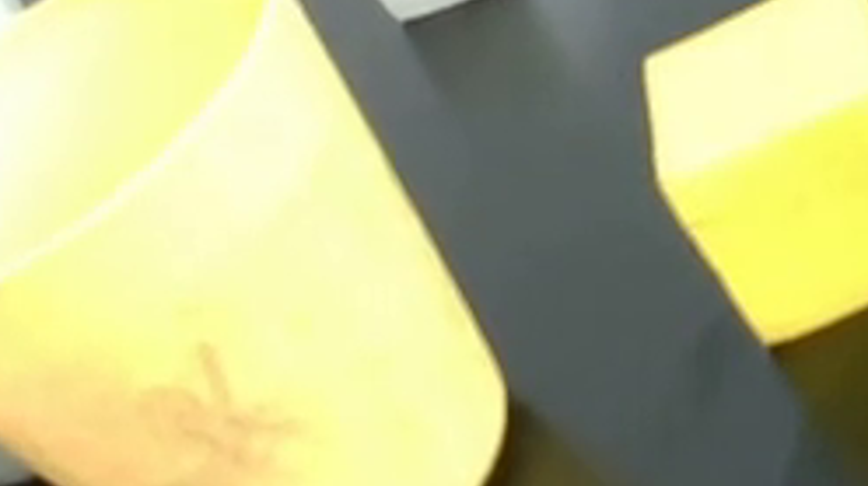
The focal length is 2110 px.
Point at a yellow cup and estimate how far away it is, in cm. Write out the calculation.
Pixel: (141, 243)
Endpoints: (19, 451), (382, 155)
Apparent size = √((382 - 19)² + (451 - 155)²) = 468 px
True size ≈ 6.8 cm
Distance = focal length · true size / apparent size = 2110 · 6.8 / 468 = 30.7 cm
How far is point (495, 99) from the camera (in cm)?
42.4
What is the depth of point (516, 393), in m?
0.345
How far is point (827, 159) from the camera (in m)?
0.301
